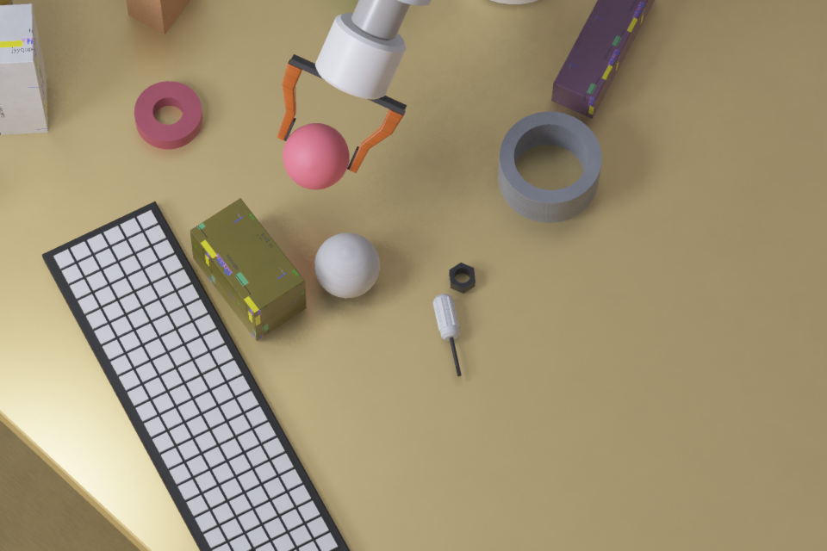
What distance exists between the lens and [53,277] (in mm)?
3324

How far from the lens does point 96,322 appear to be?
3.295 metres

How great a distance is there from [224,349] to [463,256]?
0.880ft

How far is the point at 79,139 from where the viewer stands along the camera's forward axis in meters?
3.399

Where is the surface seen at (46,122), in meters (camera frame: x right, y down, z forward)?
(-0.383, -0.160, 3.394)

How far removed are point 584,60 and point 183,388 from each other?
21.59 inches

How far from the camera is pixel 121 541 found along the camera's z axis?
13.718 feet

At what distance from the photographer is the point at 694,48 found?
135.88 inches

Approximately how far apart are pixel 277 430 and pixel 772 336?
0.515 meters

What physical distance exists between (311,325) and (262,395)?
97mm

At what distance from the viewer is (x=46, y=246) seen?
334.8 cm

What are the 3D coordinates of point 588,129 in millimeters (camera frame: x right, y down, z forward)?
(181, -151, 3357)

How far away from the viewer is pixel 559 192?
3.327 meters

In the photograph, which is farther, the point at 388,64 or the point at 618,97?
the point at 618,97

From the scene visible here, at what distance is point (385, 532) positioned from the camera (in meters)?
3.225
